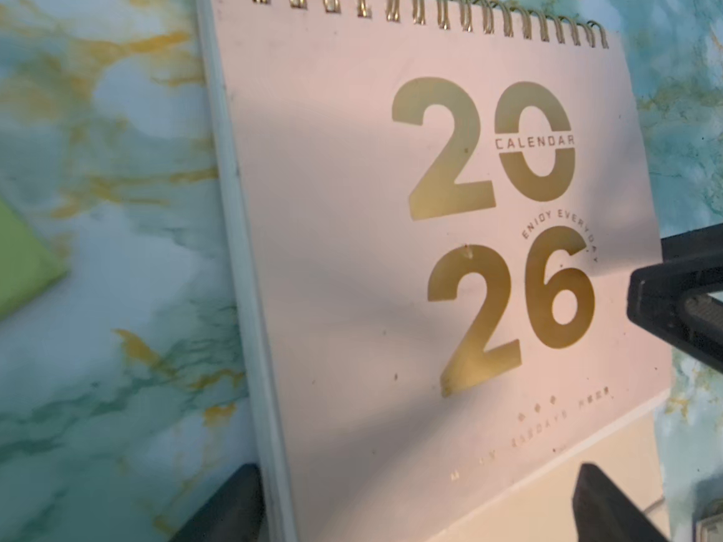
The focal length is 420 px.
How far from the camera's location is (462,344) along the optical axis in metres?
0.118

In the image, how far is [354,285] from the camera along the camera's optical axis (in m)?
0.106

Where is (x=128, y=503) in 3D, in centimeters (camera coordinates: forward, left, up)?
(9.5, 4.7, -4.5)

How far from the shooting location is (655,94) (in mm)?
183

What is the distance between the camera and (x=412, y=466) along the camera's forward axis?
110 mm

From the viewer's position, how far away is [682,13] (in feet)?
0.649

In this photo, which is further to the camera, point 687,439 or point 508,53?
point 687,439

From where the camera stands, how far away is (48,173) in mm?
90

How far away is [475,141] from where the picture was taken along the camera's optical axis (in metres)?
0.122

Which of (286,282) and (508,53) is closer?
(286,282)

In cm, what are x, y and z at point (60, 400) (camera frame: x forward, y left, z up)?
(9.1, 5.8, -2.3)

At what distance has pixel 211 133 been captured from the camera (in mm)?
102

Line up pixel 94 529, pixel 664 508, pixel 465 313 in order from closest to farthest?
pixel 94 529 → pixel 465 313 → pixel 664 508

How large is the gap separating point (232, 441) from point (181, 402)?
1.5 cm

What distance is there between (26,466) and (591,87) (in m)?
0.191

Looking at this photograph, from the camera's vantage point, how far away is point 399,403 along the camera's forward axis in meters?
0.110

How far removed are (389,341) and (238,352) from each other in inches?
1.45

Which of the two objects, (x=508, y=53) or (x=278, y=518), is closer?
(x=278, y=518)

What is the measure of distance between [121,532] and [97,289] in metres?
0.047

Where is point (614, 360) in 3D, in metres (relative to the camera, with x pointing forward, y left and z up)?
(0.147, -0.094, -0.031)

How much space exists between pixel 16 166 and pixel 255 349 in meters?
0.057

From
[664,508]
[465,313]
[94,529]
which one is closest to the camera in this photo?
[94,529]

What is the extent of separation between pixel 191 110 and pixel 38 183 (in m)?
0.032
